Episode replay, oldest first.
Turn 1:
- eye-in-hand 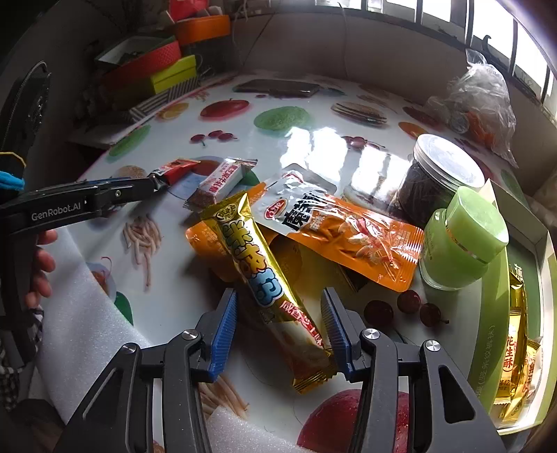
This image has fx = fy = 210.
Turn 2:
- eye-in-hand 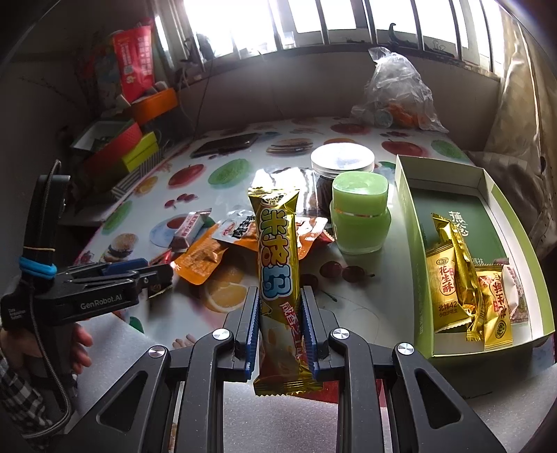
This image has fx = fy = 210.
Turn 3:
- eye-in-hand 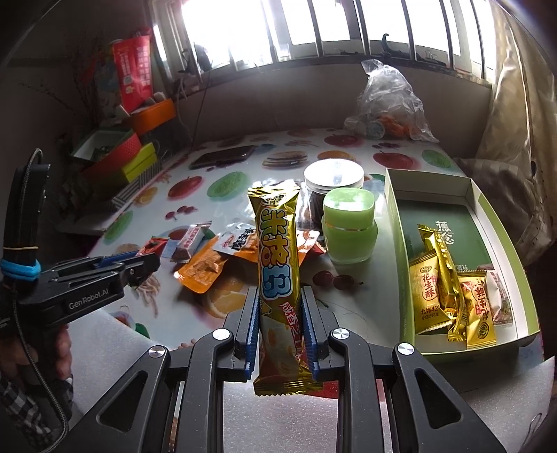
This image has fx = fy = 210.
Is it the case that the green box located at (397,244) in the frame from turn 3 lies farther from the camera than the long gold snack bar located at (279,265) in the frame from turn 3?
Yep

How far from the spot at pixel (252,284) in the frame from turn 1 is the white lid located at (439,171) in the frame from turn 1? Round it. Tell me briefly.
Estimated: 15 centimetres.

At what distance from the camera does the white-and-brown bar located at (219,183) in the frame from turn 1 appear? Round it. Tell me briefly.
That's 17 centimetres.

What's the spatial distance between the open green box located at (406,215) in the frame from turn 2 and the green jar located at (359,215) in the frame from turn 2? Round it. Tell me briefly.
About 8 centimetres, straight-line.

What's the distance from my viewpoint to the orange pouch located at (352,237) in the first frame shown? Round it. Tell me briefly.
The depth is 13 centimetres.

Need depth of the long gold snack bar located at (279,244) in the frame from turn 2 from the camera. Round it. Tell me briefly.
Close to 12 centimetres.

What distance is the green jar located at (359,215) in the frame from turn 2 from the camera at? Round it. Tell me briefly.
The green jar located at (359,215) in the frame from turn 2 sits about 16 centimetres away.

